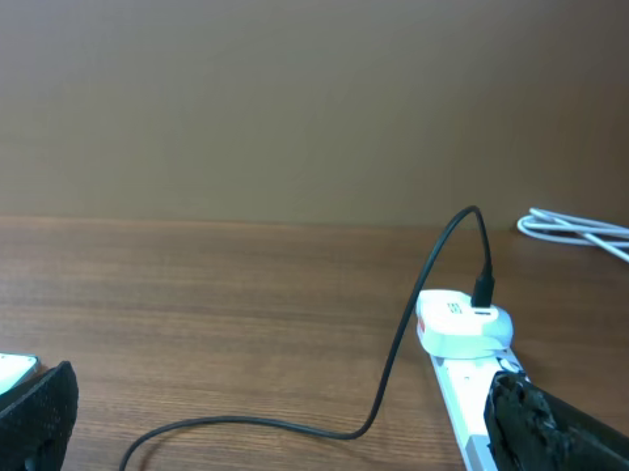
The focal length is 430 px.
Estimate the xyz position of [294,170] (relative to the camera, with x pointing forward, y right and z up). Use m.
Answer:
(0.612, -0.030, 0.094)

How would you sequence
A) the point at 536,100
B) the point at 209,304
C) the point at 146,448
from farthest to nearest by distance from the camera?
the point at 536,100 > the point at 209,304 > the point at 146,448

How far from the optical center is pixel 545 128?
594mm

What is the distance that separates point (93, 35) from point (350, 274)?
448mm

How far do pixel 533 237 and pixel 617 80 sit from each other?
0.734 ft

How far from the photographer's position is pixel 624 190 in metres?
0.64

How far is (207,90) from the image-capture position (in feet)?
1.84

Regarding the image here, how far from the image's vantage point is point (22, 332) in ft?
1.26

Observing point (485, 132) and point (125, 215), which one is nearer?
point (485, 132)

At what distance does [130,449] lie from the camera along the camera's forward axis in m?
0.28

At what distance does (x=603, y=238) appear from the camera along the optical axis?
627 millimetres

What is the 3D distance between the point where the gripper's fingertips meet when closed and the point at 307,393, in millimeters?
262

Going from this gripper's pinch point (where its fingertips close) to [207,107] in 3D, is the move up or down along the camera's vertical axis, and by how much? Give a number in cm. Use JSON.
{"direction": "up", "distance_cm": 20.9}

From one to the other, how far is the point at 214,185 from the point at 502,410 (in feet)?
1.87

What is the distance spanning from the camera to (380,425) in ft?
1.04

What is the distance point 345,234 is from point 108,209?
364 millimetres

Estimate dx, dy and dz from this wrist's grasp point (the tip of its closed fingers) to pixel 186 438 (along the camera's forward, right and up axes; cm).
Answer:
(19.9, -8.3, -11.0)

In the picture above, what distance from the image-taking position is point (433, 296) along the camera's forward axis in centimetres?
37.1

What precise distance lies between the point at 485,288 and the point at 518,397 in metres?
0.28

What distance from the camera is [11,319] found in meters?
0.40

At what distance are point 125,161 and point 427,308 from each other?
472mm

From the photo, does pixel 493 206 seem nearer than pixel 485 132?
No

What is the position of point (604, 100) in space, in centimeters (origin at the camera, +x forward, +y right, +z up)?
(57.8, 37.7, 17.7)

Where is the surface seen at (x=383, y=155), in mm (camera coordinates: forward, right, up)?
(605, 95, 113)

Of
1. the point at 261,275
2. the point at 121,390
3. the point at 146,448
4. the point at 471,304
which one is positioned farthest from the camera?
the point at 261,275

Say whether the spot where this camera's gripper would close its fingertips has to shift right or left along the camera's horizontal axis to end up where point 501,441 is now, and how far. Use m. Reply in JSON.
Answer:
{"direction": "right", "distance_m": 0.047}

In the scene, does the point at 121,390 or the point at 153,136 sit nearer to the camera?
the point at 121,390
